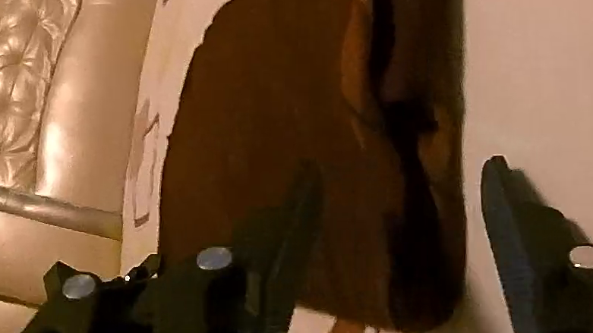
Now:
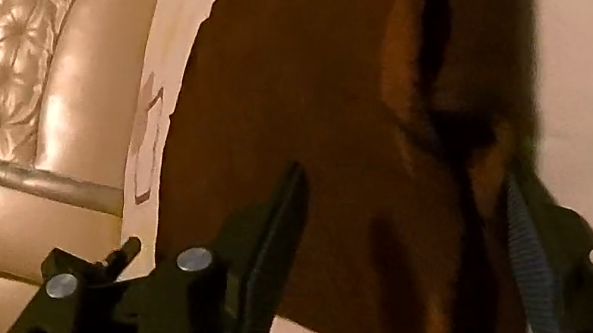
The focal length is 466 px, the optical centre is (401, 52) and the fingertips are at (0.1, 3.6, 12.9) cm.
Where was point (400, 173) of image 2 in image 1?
[357, 154]
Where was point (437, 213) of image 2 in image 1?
[386, 181]
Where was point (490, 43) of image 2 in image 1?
[428, 48]
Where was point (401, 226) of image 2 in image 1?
[359, 198]
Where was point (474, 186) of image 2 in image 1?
[423, 162]
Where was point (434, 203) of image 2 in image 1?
[383, 174]
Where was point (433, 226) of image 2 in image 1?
[383, 193]
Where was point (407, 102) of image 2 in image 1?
[360, 97]
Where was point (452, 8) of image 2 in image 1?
[396, 22]
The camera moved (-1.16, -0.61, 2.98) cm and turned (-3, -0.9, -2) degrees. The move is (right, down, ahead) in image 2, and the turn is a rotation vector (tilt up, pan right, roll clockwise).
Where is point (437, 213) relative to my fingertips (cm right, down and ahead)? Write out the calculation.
Same point in image 1: (386, 181)
Lens distortion: small
Without the rotation = (386, 181) rotated by (3, 0.9, 2) degrees = (389, 155)
Parallax in y = 155 - 213 = -58 px
Pixels from centre = 155 - 52 = 103 px
Depth = (focal length * move down - pixels from centre * move ahead) / parallax = (466 * (-0.61) - 103 * 2.98) / (-58) = (-284.26 - 306.94) / (-58) = -591.2 / (-58) = 10.2 cm
Right of the camera: about 0.8 cm
Down from the camera: about 3.7 cm
Offset = (right, down, depth) - fingertips = (0.8, 3.7, 10.2) - (0.1, 3.6, 12.9) = (0.7, 0.1, -2.7) cm
Between the fingers? maybe
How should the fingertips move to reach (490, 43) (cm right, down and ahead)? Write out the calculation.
Same point in image 1: (428, 48)
Lens distortion: small
Without the rotation = (428, 48) rotated by (3, 0.9, 2) degrees = (436, 25)
Parallax in x = 436 - 490 = -54 px
Pixels from centre = 436 - 401 = 35 px
Depth = (focal length * move right - pixels from centre * move ahead) / parallax = (466 * (-1.16) - 35 * 2.98) / (-54) = (-540.56 - 104.3) / (-54) = -644.86 / (-54) = 11.9 cm
Right of the camera = (x - centre x) * depth / focal length = (490 - 401) * 11.9 / 466 = 2.3 cm
Down from the camera = (y - centre y) * depth / focal length = (43 - 52) * 11.9 / 466 = -0.2 cm
Offset = (right, down, depth) - fingertips = (2.3, -0.2, 11.9) - (0.1, 3.6, 12.9) = (2.2, -3.8, -1.0) cm
Between the fingers? no
